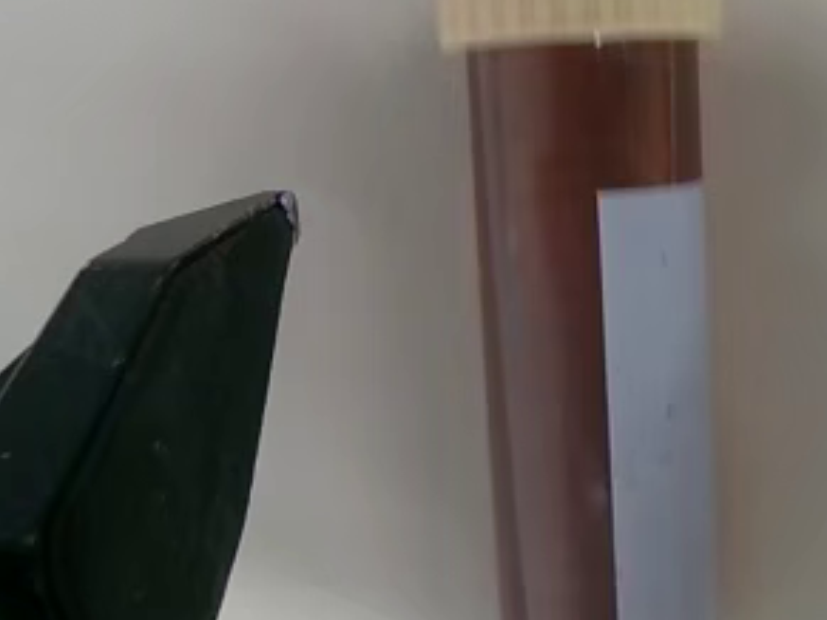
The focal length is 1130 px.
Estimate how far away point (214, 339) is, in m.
0.082
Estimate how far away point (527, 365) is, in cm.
12.8
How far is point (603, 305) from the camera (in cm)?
12.4
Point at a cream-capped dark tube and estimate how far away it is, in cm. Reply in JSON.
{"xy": [584, 27], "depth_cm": 11.9}
